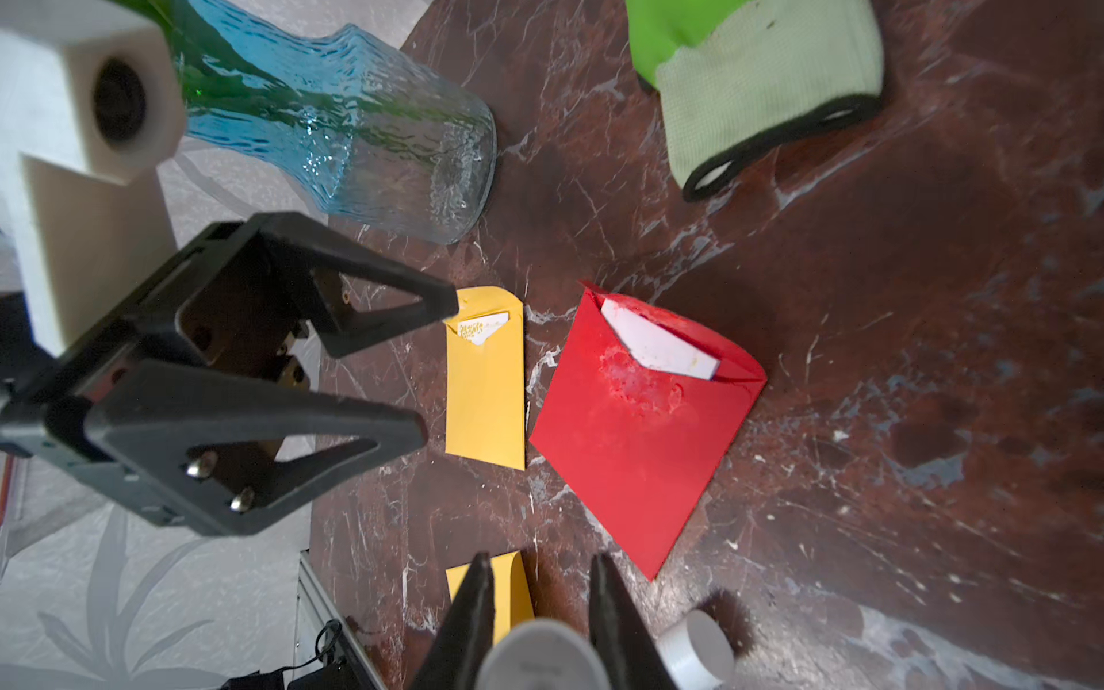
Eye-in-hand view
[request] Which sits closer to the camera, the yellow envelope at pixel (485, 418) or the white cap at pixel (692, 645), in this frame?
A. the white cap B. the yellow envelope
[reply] A.
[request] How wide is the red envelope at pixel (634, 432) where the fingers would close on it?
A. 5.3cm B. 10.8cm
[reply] B.
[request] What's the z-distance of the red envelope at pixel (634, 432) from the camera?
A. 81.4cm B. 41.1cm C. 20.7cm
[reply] C.
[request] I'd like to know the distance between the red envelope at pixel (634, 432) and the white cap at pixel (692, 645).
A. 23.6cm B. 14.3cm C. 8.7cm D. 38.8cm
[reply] C.
